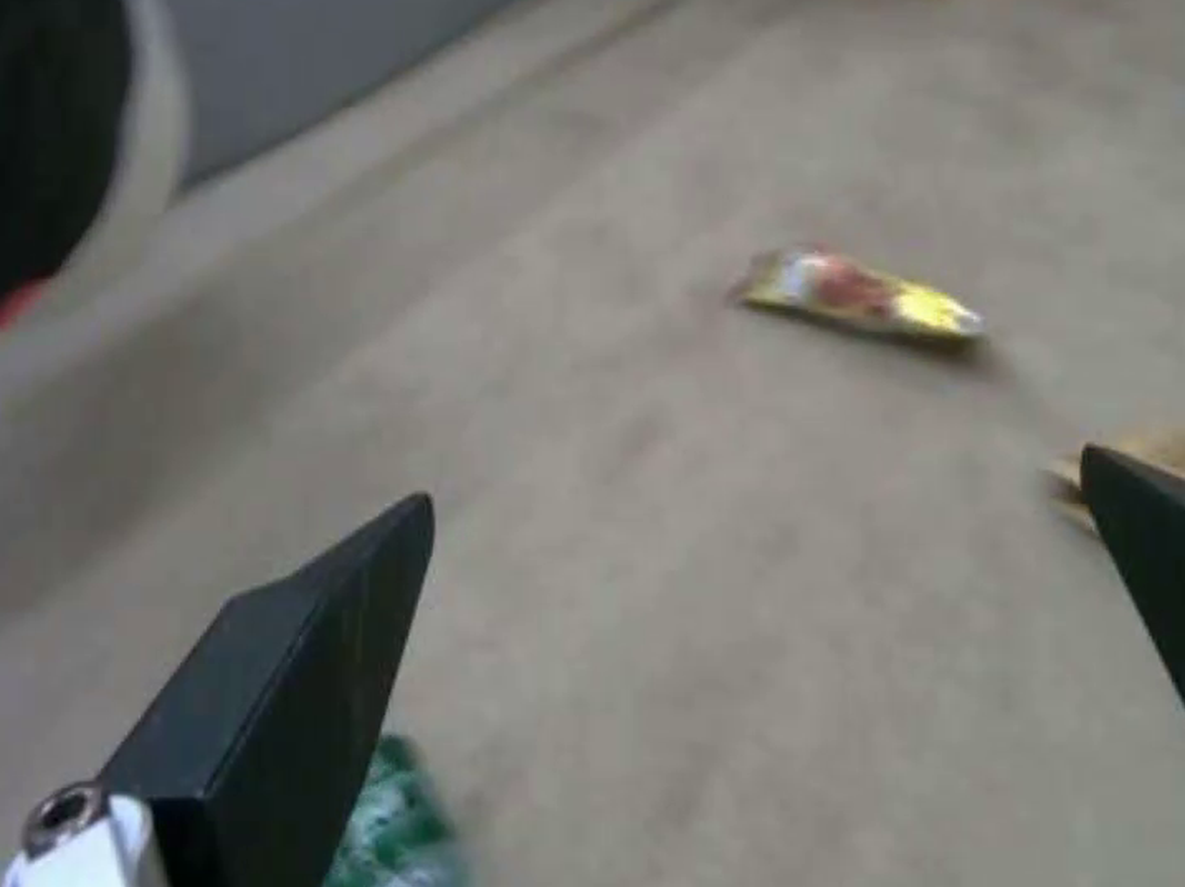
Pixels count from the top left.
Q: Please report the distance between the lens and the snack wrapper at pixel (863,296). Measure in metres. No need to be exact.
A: 0.64
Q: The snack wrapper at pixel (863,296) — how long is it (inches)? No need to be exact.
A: 7
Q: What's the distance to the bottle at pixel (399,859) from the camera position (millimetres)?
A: 341
